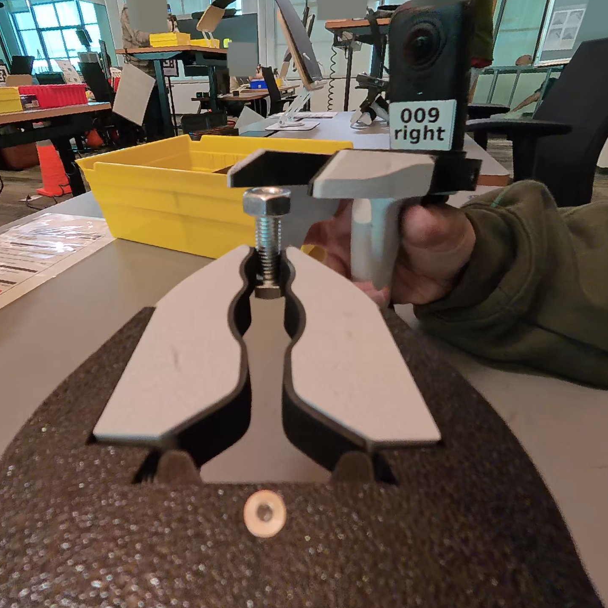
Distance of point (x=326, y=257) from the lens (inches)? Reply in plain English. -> I'd say 9.0 in.
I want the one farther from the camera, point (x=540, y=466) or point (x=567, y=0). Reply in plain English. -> Point (x=567, y=0) is deeper.
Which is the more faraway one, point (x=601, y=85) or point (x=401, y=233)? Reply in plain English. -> The more distant is point (x=601, y=85).
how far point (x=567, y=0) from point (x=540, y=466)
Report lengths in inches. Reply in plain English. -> Just about 77.5 in.
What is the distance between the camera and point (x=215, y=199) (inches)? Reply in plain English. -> About 13.0 in.
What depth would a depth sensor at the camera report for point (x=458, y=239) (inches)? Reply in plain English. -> Point (x=458, y=239) sits about 8.2 in away.
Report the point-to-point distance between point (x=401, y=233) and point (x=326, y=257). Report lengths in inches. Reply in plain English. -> ~2.8 in
